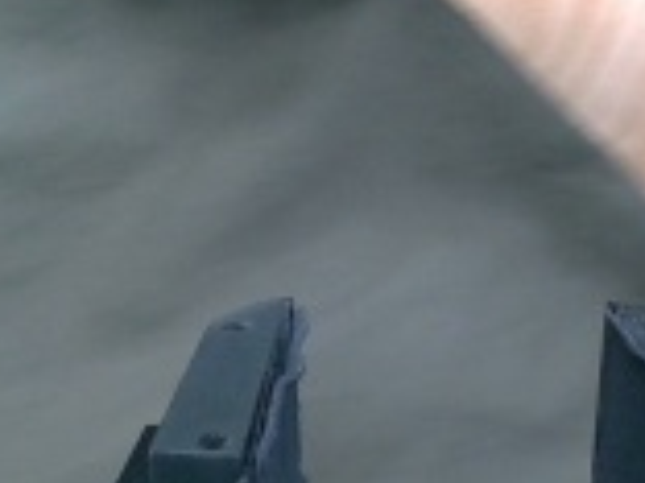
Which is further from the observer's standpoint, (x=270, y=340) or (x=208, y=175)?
(x=208, y=175)

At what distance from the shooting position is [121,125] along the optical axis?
25.3 cm

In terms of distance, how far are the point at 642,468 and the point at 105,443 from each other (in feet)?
0.447

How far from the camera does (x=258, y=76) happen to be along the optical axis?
10.84 inches

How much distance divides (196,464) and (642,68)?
279 millimetres

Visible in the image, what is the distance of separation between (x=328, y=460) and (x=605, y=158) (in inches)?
5.47

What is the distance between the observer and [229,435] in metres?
0.076

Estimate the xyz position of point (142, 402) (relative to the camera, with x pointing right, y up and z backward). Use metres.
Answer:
(-0.041, -0.037, -0.204)

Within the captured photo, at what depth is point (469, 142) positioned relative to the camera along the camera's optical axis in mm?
272

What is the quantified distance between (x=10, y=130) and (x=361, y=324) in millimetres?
105

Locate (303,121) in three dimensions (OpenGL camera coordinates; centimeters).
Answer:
(-0.5, 3.4, -26.7)

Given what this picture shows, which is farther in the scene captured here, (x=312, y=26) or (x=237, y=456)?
(x=312, y=26)

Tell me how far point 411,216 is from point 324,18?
8.3 cm

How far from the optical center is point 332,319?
225mm

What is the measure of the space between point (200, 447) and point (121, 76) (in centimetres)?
20.5

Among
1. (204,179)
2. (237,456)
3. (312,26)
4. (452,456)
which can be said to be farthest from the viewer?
(312,26)

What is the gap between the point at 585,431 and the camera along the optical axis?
217 millimetres

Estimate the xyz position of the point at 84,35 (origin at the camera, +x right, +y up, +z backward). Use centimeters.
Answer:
(-6.9, 5.9, -27.2)

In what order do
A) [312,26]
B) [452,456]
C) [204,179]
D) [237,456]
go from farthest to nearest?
[312,26], [204,179], [452,456], [237,456]

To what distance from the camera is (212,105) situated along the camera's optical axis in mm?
265

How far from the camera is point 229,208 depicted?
0.242m

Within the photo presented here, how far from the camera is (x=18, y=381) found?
20.1 centimetres

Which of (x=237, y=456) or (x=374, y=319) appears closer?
(x=237, y=456)
